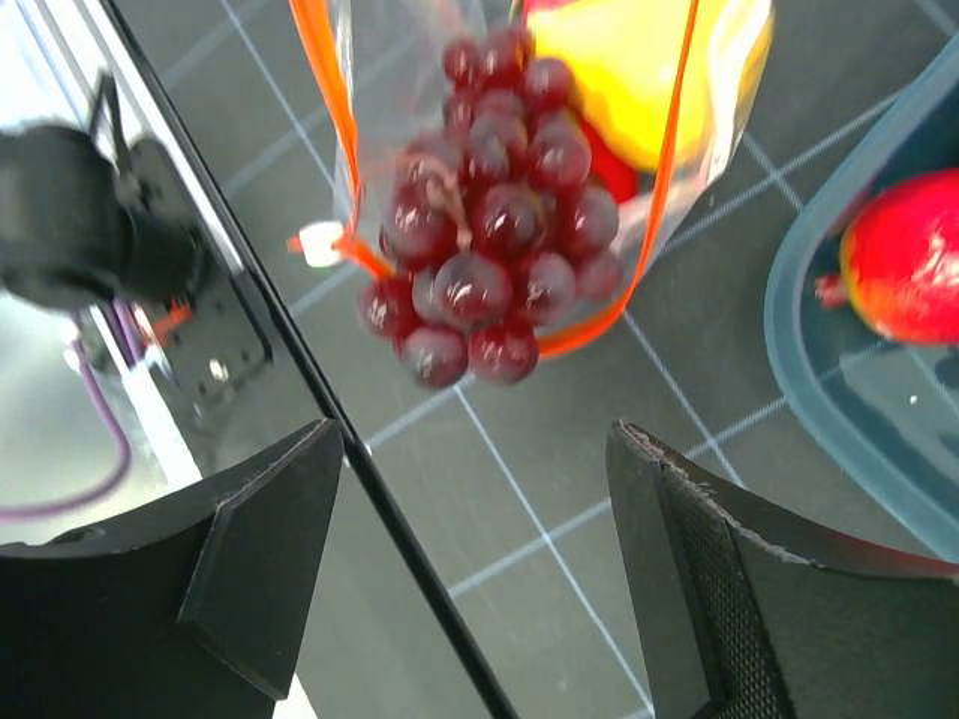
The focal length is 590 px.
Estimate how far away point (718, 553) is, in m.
0.073
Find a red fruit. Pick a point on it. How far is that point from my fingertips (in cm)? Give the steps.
Where the fingertips would meet: at (470, 429), depth ≈ 14.9 cm
Red fruit: at (901, 246), depth ≈ 24.1 cm
Ahead = object depth - fingertip depth = 24.1 - 14.9 = 9.2 cm
Right of the fingertips ≈ 17.7 cm
Down from the fingertips ≈ -6.5 cm
Distance = √(ahead² + right² + down²) = √(9.2² + 17.7² + (-6.5)²) = 21.0 cm
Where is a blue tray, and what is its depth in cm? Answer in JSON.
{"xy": [877, 400], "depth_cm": 30.0}
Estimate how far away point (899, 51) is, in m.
0.304
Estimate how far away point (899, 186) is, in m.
0.253
